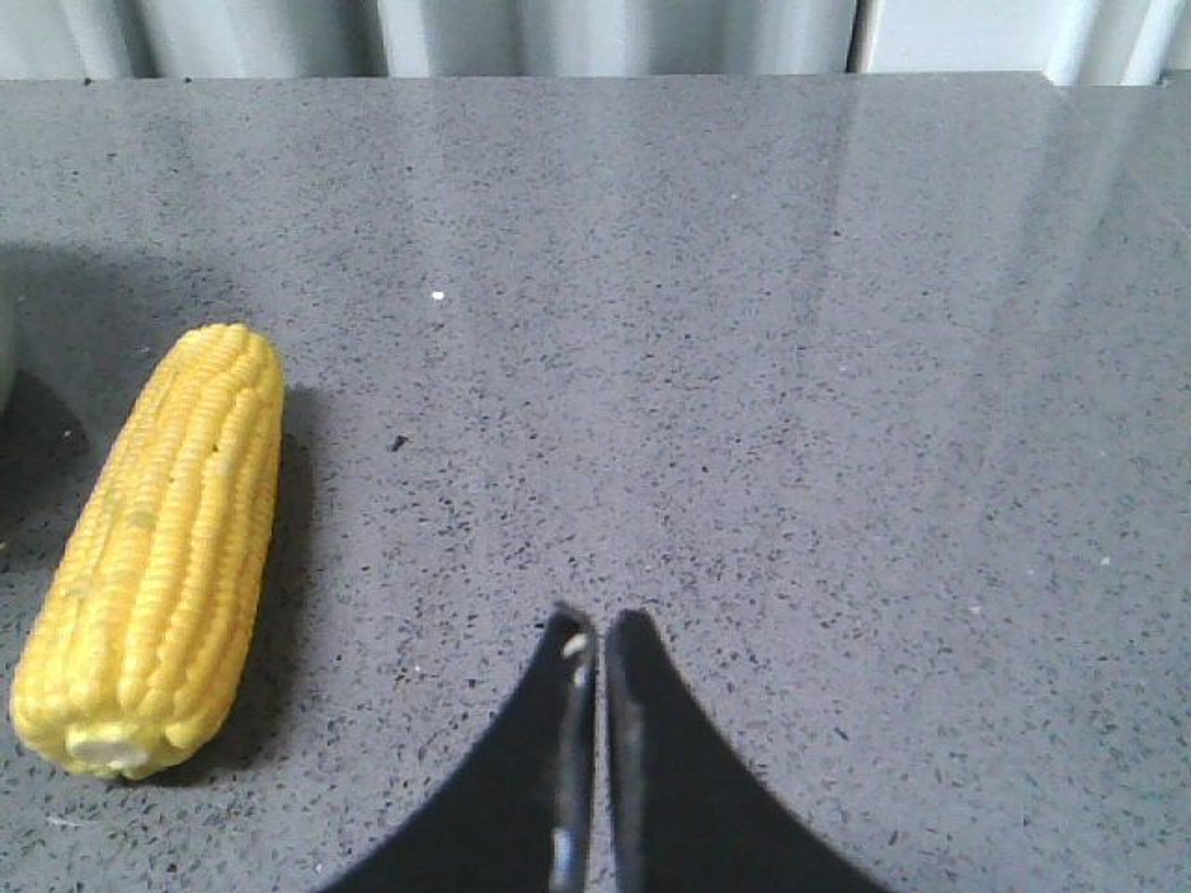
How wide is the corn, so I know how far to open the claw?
That'd be about 5cm.

